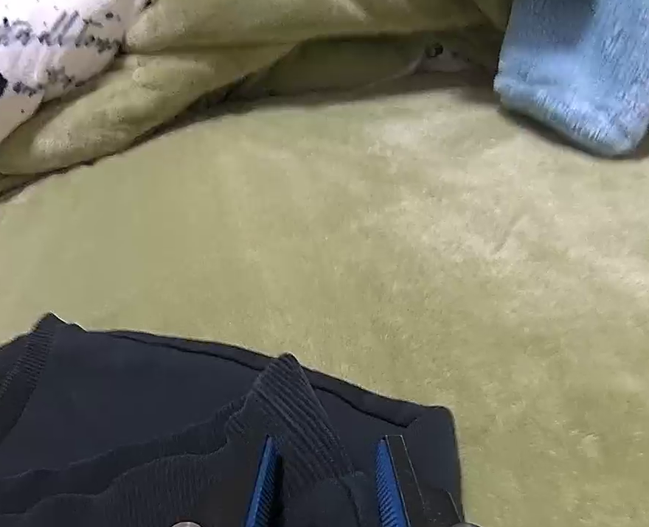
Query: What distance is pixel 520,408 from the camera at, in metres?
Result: About 0.152 metres from the camera.
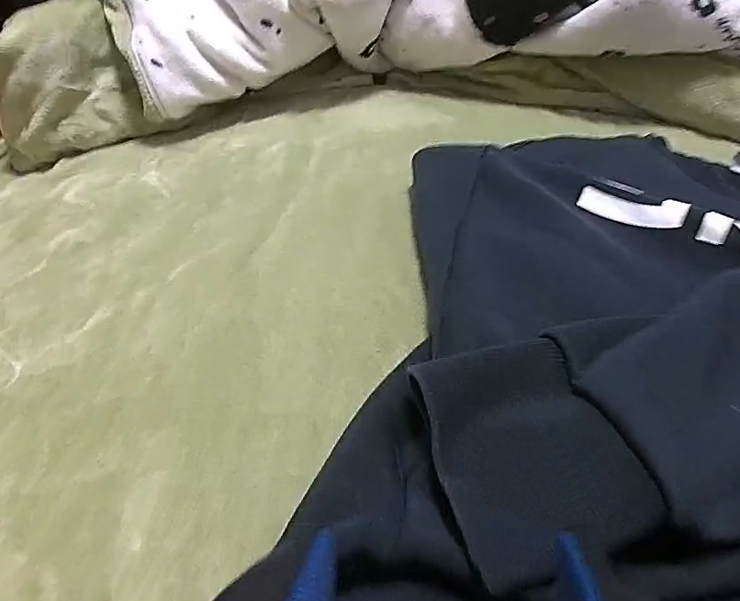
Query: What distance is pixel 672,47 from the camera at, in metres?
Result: About 0.405 metres from the camera.
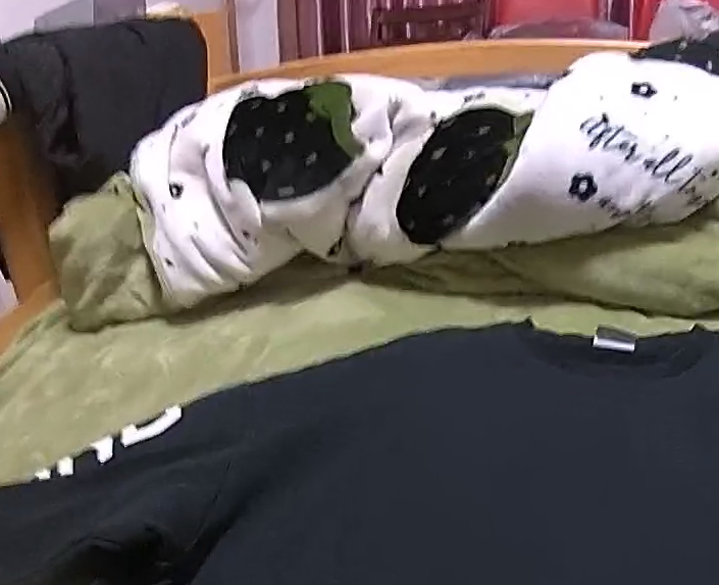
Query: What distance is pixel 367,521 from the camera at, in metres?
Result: About 0.369 metres from the camera.
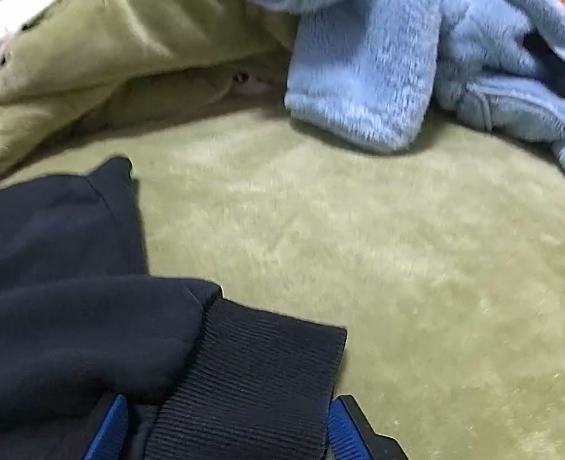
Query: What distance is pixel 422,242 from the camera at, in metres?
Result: About 0.212 metres from the camera.
